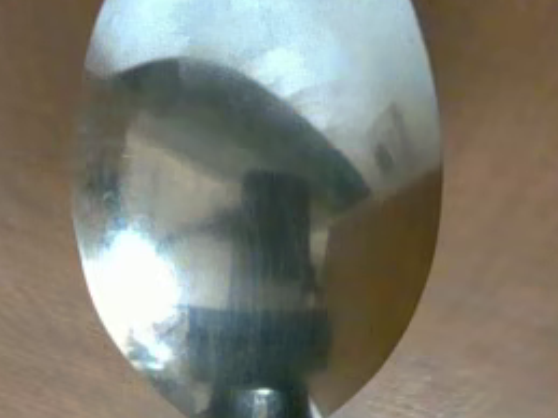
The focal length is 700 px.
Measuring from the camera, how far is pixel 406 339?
0.443ft

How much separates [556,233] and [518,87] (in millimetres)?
28

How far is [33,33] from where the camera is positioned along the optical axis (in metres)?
0.132

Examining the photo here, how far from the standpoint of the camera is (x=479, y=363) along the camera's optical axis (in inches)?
5.32

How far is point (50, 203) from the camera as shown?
5.29 inches

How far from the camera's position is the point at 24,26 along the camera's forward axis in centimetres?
13.2

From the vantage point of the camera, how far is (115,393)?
0.136 m

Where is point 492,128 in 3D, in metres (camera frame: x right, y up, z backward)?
(0.039, 0.015, -0.133)

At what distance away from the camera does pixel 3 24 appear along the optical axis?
0.132 m

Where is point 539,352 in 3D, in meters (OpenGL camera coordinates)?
(0.050, -0.028, -0.135)

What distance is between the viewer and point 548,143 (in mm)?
133

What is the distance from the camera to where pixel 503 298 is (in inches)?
5.28

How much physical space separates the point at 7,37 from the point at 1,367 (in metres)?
0.064

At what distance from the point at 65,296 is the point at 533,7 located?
103mm

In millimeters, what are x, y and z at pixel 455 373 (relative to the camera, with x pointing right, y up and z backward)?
(34, -32, -135)
